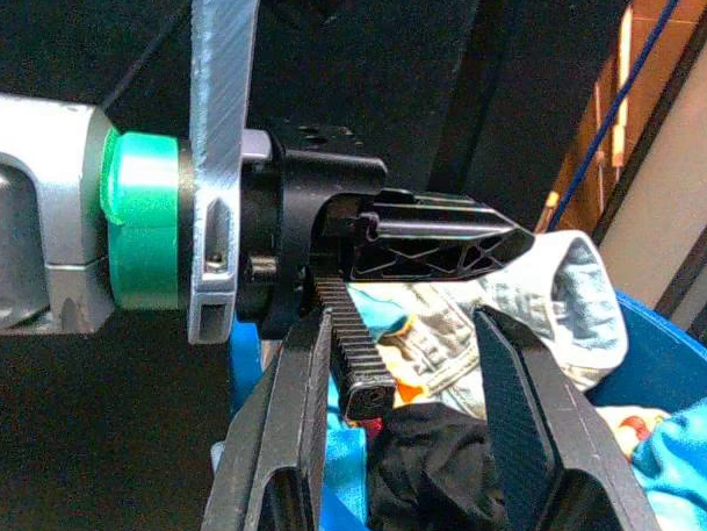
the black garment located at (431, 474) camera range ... 0.23 meters.
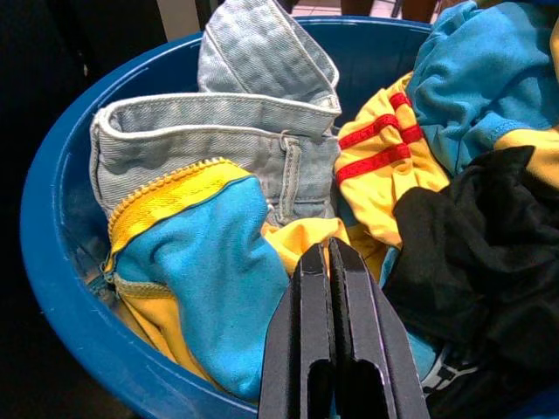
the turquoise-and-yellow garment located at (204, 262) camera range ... 0.15 meters.
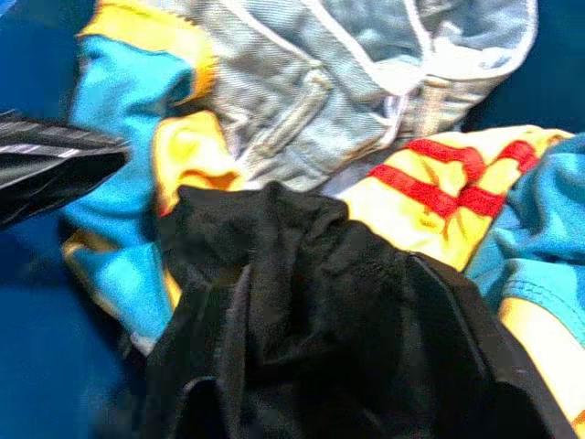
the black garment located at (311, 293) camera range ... 0.10 meters.
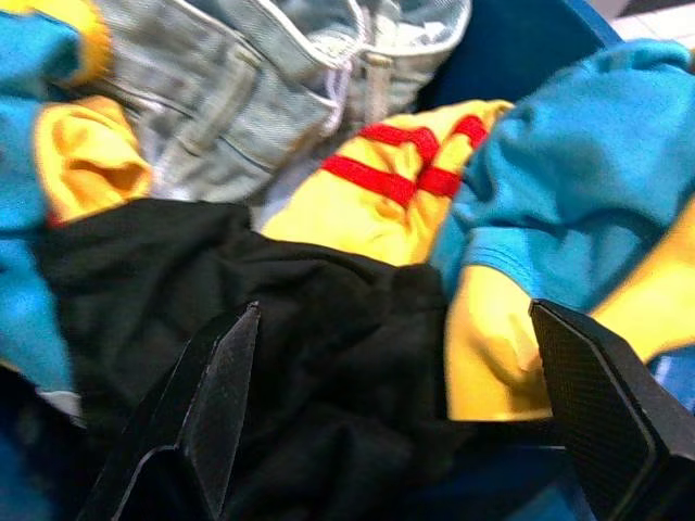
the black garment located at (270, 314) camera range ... 0.12 meters.
